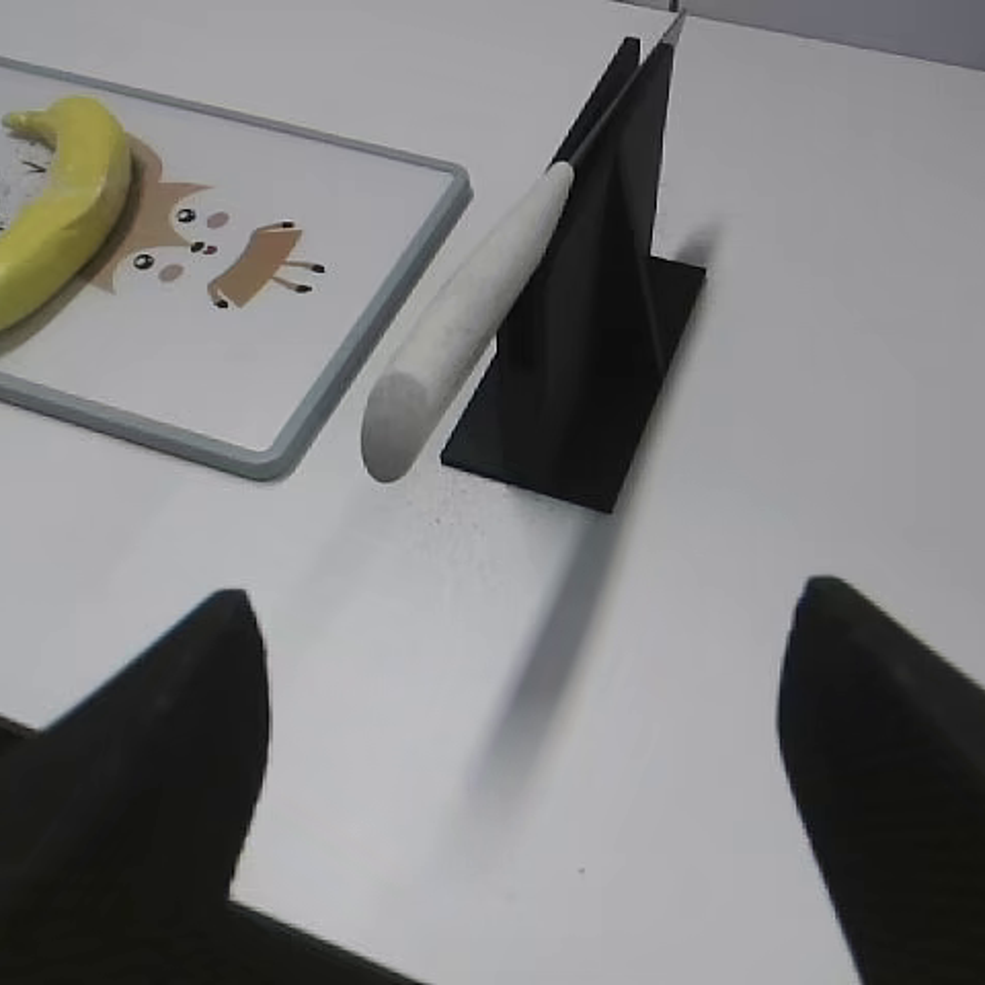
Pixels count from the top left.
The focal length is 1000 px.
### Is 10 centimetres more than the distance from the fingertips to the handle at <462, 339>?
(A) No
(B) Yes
(A) No

